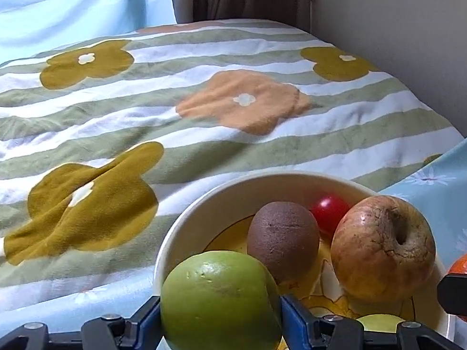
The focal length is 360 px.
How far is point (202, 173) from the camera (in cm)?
58.8
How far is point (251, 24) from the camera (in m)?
1.123
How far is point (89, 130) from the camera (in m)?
0.678
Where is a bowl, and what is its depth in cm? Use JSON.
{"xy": [217, 220], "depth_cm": 26.3}
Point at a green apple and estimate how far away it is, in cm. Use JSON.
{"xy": [219, 300], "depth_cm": 12.2}
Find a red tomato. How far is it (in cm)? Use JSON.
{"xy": [330, 209], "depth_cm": 26.5}
